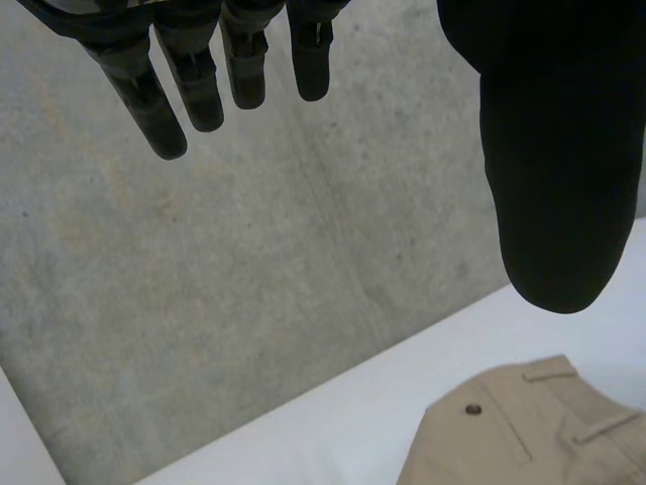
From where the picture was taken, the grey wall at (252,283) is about 69.3 cm away.
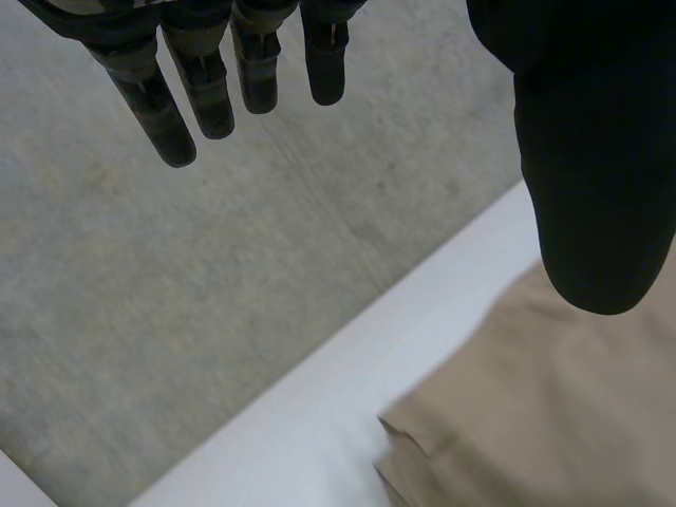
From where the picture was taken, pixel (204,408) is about 63.2 cm away.
